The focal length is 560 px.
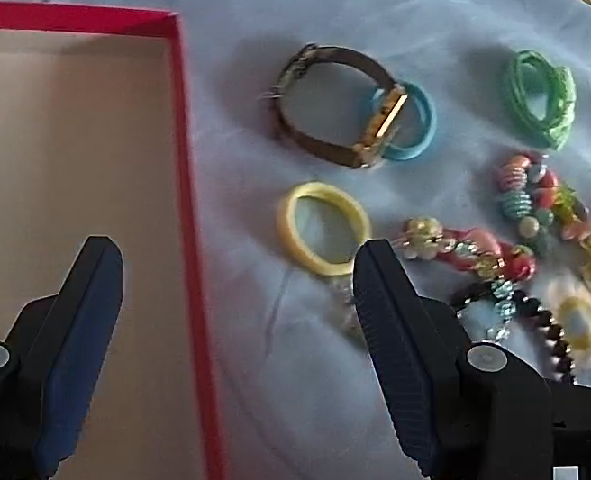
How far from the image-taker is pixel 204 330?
0.16 meters

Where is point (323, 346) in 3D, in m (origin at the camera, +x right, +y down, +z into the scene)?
(0.010, 0.038, 0.196)

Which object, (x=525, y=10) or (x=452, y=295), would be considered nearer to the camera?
(x=452, y=295)

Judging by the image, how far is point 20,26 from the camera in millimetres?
201

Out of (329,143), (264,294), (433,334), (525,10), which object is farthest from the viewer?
(525,10)

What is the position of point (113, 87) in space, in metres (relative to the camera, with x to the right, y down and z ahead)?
(-0.076, -0.062, 0.217)

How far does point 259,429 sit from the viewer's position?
177 millimetres

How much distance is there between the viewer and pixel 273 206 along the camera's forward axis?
219 millimetres

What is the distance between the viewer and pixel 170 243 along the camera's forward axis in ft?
0.65

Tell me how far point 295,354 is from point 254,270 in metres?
0.04

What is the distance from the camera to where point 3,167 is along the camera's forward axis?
191mm

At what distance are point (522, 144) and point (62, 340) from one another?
0.24 m

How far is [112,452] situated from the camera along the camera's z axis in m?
0.16

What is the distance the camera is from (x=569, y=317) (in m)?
0.23

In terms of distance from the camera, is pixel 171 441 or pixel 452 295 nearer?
pixel 171 441

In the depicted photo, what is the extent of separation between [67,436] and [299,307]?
13.1cm

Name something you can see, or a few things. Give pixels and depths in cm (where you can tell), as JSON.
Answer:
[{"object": "brown watch", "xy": [336, 104], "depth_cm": 24.9}, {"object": "blue ring", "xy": [413, 124]}, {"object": "yellow ring", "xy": [323, 226]}, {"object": "green scrunchie", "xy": [538, 95], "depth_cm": 27.1}, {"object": "red-rimmed box", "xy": [176, 149]}]
